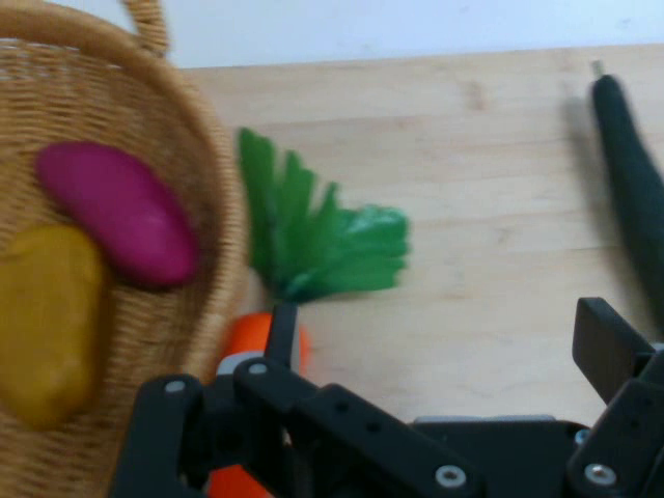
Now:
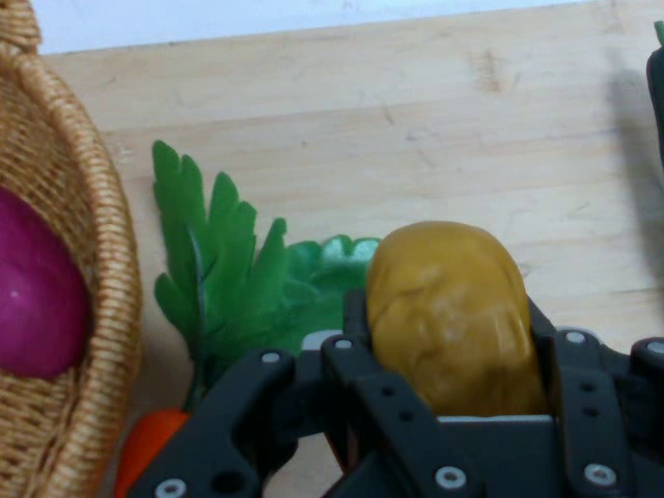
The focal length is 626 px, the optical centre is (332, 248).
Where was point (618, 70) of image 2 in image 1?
[569, 97]
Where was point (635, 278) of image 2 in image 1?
[587, 240]
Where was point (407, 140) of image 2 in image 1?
[416, 141]
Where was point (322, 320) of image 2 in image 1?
[360, 261]
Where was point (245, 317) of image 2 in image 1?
[308, 252]
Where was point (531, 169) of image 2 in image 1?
[508, 164]
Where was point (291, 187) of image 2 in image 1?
[330, 172]
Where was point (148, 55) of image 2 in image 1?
[217, 75]
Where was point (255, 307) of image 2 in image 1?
[316, 244]
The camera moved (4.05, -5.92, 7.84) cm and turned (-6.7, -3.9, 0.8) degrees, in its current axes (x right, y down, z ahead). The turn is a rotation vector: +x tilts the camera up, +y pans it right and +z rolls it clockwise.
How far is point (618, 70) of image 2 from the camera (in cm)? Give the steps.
Same point in image 1: (569, 97)
Lens distortion: small
Corrected for the turn = (569, 97) rotated by (6.7, 3.9, -0.8) degrees = (626, 7)
Disparity in y = 7 − 70 = -63 px
Pixels from centre = 7 − 248 = -241 px
Depth = (focal length × move down − pixels from centre × move ahead) ÷ disparity = (626 × (-5.92) − (-241) × 7.84) ÷ (-63) = (-3705.92 − (-1889.44)) ÷ (-63) = -1816.48 ÷ (-63) = 28.8 cm
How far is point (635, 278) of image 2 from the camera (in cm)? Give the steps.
Same point in image 1: (587, 240)
Lens distortion: small
Corrected for the turn = (587, 240) rotated by (6.7, 3.9, -0.8) degrees = (640, 161)
Disparity in y = 161 − 278 = -117 px
Pixels from centre = 161 − 248 = -87 px
Depth = (focal length × move down − pixels from centre × move ahead) ÷ disparity = (626 × (-5.92) − (-87) × 7.84) ÷ (-117) = (-3705.92 − (-682.08)) ÷ (-117) = -3023.84 ÷ (-117) = 25.8 cm
